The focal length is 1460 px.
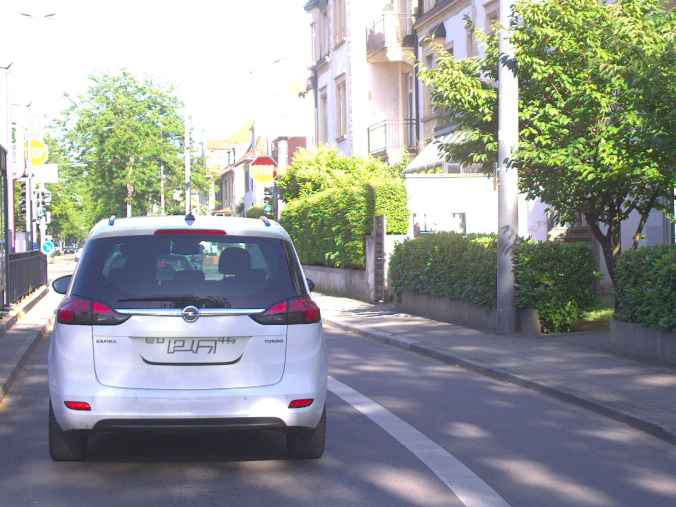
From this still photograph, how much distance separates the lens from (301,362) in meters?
8.94

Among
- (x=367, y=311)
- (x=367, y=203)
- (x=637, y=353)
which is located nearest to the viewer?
(x=637, y=353)

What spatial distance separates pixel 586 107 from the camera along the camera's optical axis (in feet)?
66.8

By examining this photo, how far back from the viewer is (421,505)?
27.2 feet

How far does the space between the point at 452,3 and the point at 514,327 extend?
27.2m

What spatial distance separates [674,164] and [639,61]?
4712 millimetres

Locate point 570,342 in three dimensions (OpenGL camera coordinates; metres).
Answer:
(3.00, -1.15, -18.78)

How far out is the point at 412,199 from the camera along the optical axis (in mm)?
31306

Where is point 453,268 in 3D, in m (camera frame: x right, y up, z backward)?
(1.92, -0.24, -24.21)

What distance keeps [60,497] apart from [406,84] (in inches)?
1772

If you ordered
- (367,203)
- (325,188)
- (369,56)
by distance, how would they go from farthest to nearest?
(369,56), (325,188), (367,203)

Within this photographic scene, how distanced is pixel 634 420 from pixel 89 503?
16.9 ft

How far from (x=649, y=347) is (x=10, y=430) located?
7570 mm

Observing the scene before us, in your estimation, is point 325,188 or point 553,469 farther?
point 325,188

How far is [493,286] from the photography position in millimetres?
21936

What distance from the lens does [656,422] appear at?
1133cm

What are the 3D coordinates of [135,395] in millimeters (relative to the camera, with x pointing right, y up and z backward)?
(-1219, -849, -8793)

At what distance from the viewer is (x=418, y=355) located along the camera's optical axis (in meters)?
19.4

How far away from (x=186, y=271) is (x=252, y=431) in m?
1.04

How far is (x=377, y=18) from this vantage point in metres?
52.5

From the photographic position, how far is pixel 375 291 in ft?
105

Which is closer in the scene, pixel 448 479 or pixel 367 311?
pixel 448 479

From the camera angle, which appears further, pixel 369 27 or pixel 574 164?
pixel 369 27
